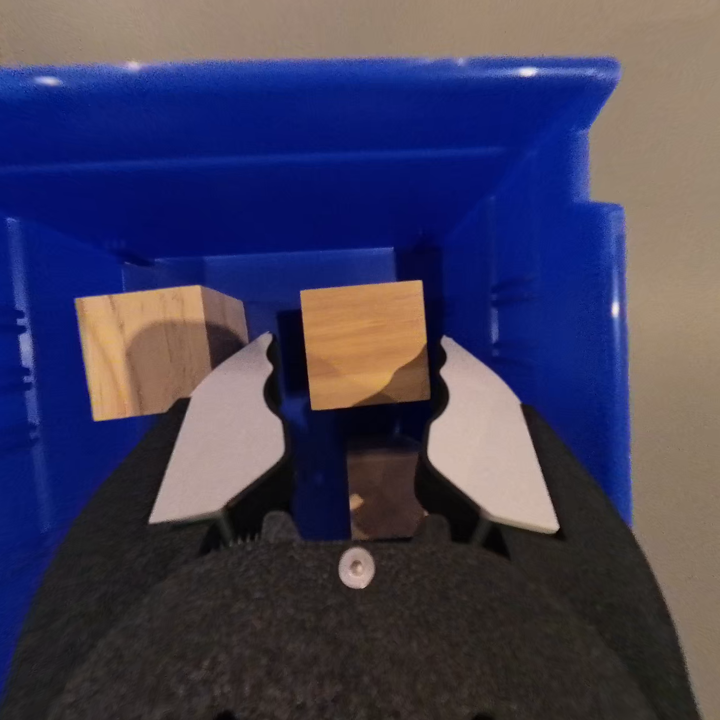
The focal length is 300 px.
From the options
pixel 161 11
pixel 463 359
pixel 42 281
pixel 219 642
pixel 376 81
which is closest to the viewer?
pixel 219 642

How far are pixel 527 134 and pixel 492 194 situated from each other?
0.095 feet

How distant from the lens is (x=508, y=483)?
6.8 cm

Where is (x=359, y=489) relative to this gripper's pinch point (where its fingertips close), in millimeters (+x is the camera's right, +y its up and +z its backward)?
(1, -71, 3)

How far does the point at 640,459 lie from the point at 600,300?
17.2 cm

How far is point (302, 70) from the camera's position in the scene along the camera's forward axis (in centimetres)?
7.3

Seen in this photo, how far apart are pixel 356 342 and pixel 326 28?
18.7cm

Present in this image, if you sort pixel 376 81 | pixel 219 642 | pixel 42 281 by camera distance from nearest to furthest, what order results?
1. pixel 219 642
2. pixel 376 81
3. pixel 42 281

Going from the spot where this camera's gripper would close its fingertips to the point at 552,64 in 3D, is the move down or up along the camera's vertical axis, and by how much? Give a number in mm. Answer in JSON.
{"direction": "up", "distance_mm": 62}

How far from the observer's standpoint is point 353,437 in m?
0.175

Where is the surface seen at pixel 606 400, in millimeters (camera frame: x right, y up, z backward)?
(66, -11, -81)

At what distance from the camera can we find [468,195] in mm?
125

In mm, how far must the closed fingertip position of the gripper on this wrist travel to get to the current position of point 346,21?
182

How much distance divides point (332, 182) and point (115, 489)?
113 mm

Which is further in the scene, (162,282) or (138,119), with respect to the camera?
(162,282)

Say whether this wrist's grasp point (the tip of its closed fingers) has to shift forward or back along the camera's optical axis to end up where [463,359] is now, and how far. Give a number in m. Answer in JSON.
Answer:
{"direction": "back", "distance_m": 0.034}

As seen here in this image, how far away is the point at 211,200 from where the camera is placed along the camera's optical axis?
0.119m

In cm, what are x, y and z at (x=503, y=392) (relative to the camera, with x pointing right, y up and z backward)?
(4.5, -1.0, -9.4)

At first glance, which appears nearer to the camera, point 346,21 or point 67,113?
point 67,113

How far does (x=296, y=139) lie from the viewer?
0.300 feet

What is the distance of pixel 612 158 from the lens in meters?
0.177

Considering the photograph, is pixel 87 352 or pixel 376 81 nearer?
pixel 376 81

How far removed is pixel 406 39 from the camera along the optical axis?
17.1cm

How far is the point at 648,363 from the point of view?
184 millimetres

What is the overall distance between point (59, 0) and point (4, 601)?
0.964ft

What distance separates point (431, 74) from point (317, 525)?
0.206 metres

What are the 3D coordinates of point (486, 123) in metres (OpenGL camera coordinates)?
(0.037, 0.069, -0.088)
